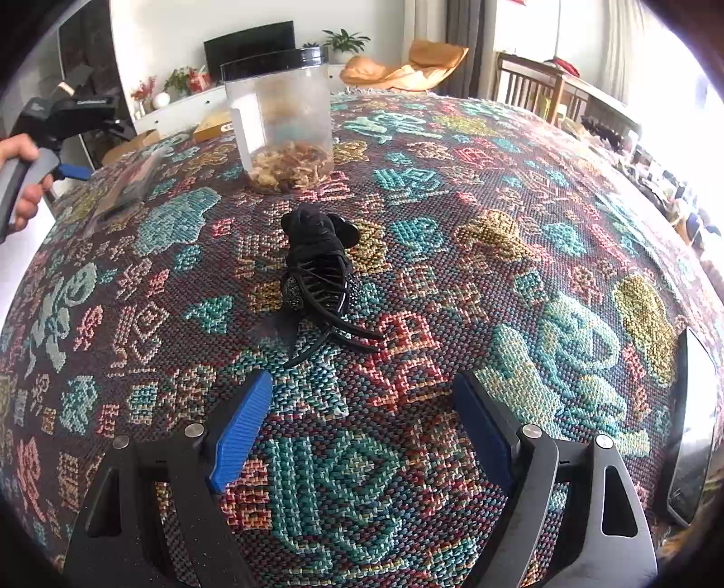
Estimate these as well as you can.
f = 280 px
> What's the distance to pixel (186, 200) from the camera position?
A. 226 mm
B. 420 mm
A
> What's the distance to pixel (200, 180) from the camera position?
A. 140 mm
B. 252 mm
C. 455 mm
B
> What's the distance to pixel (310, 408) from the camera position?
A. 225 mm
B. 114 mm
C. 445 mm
B
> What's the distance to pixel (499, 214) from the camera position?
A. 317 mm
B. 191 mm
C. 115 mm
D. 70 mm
B
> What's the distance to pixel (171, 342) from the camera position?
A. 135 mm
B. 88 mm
A
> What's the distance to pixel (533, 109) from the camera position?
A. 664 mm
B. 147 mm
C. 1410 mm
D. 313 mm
C
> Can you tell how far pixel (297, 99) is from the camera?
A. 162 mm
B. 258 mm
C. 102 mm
A
